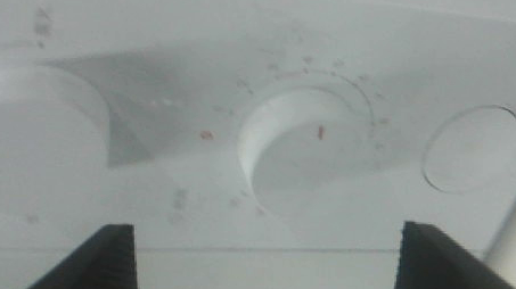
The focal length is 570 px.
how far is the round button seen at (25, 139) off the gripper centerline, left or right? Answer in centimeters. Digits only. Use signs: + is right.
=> -5.7
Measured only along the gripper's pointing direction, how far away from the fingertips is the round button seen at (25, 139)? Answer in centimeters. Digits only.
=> 2.6
